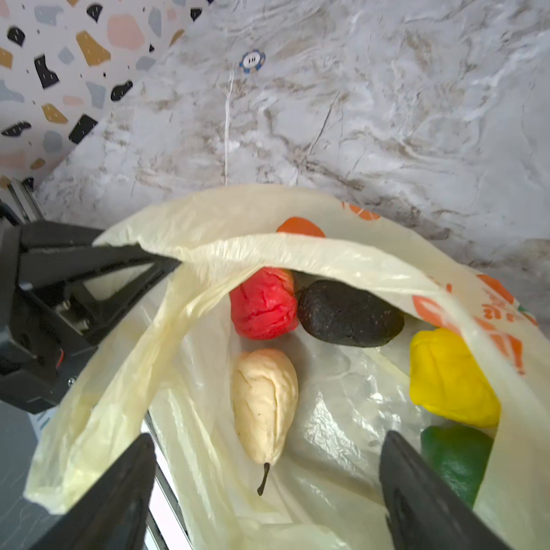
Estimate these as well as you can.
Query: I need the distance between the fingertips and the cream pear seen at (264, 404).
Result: about 16.2 cm
